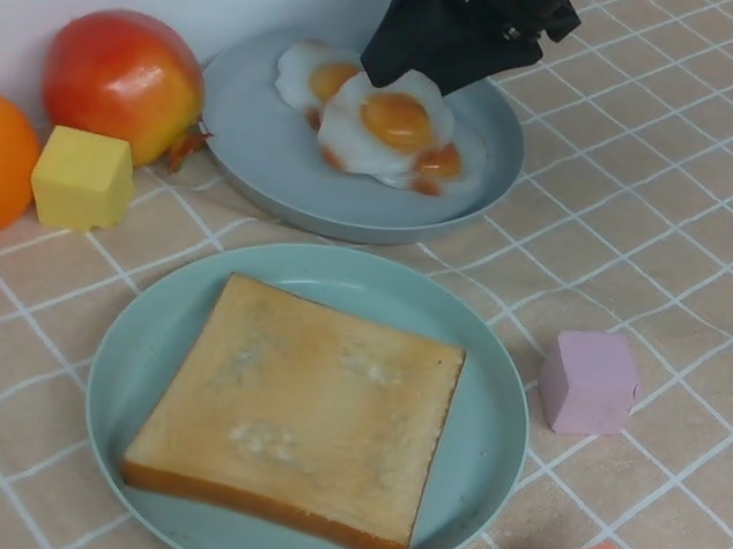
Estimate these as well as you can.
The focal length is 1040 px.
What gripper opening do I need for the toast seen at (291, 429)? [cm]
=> It's about 11.6 centimetres across.
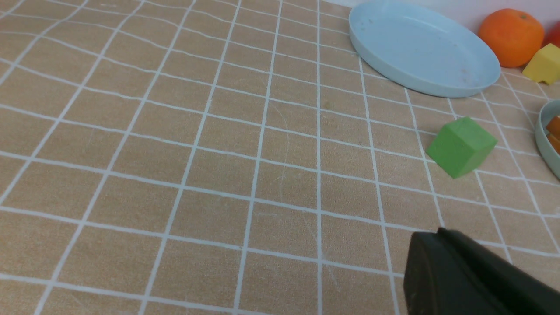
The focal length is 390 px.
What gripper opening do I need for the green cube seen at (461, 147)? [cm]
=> It's about 4.5 centimetres across.
